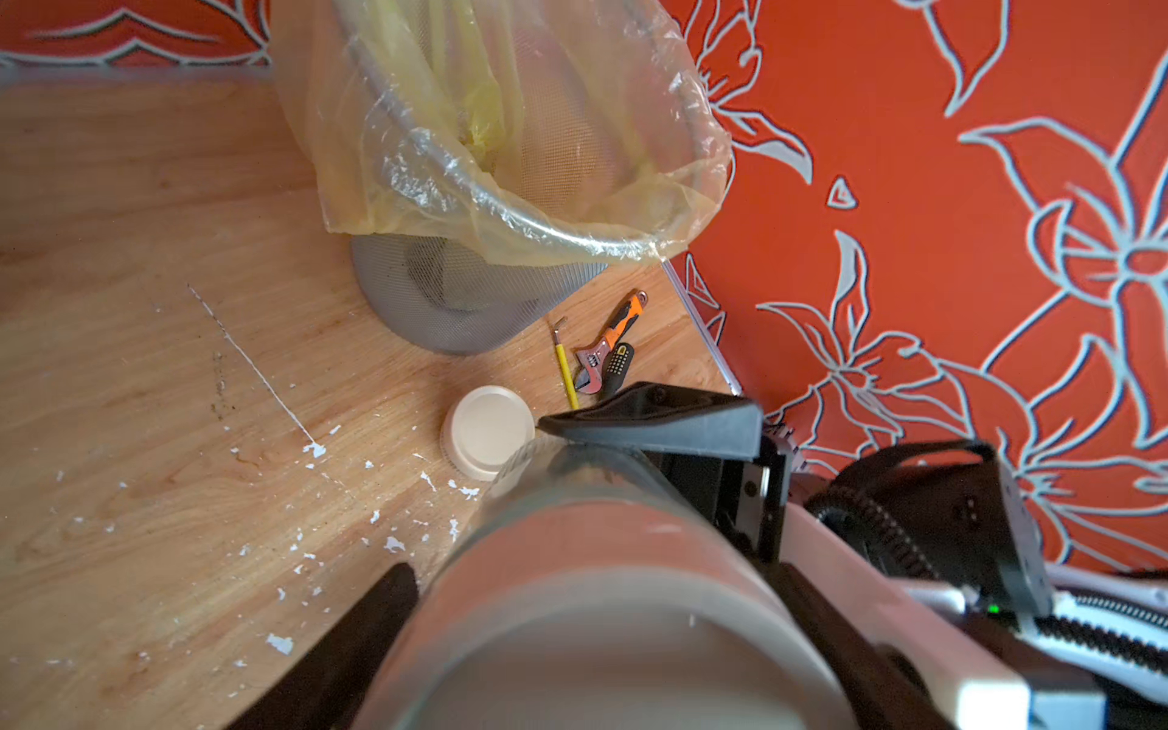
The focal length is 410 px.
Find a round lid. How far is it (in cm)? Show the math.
Position in the image: (488, 427)
Endpoints: (453, 463), (518, 395)
Apparent span = √((518 - 453)² + (463 - 395)²) = 94 px
True span ≈ 8.3 cm
Distance = focal length × true span / apparent span = 410 × 8.3 / 94 = 36.2 cm
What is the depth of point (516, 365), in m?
0.503
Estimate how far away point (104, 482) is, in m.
0.297
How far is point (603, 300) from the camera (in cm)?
61.5
